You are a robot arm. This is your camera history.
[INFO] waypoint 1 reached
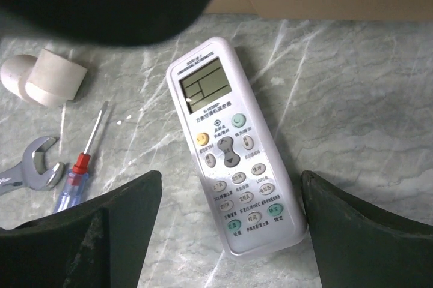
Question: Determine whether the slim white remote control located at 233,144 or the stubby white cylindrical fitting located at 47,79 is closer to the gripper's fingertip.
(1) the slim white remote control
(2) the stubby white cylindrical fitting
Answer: 1

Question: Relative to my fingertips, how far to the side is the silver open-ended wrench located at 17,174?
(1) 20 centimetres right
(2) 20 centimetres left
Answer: 2

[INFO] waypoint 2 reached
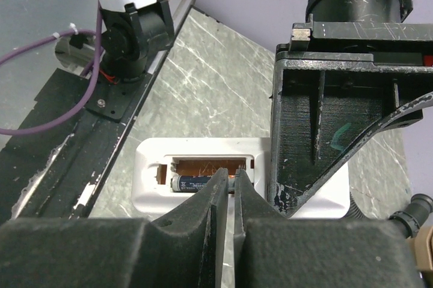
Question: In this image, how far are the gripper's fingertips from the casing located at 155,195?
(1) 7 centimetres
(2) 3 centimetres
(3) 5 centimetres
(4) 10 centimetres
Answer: 3

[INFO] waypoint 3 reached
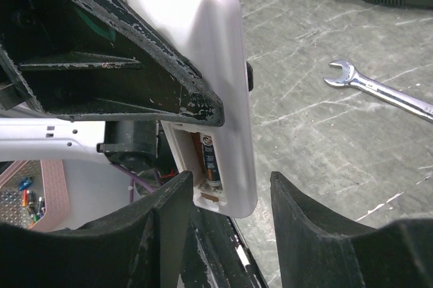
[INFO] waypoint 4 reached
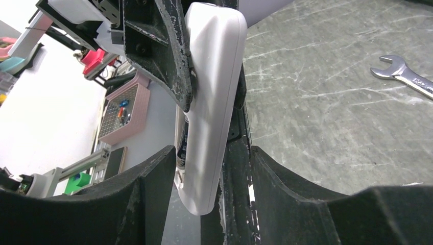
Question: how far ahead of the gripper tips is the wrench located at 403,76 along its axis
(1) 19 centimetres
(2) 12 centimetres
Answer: 1

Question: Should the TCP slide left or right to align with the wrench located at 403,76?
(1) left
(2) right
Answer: 2

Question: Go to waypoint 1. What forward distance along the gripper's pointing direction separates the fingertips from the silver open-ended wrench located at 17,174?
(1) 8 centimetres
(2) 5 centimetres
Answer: 2

